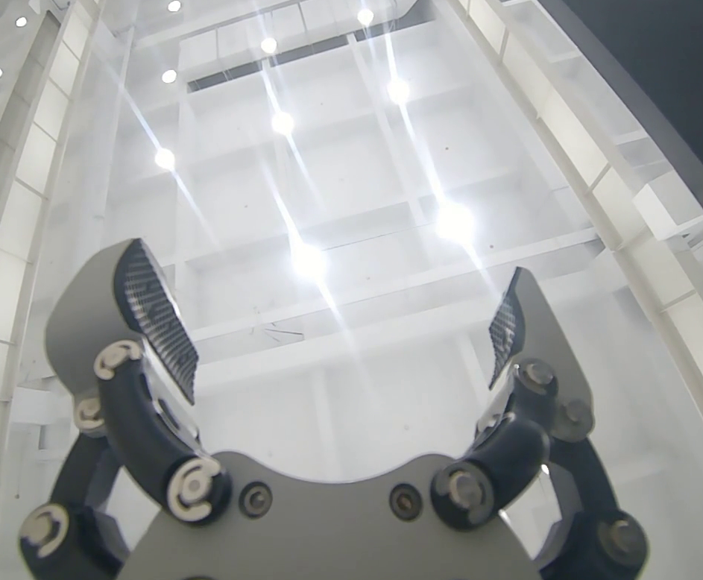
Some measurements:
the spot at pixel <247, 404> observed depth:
6.21 metres.
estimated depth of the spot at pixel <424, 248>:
6.60 metres.
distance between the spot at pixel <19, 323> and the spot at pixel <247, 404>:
4.78 metres.
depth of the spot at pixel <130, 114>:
7.56 metres.
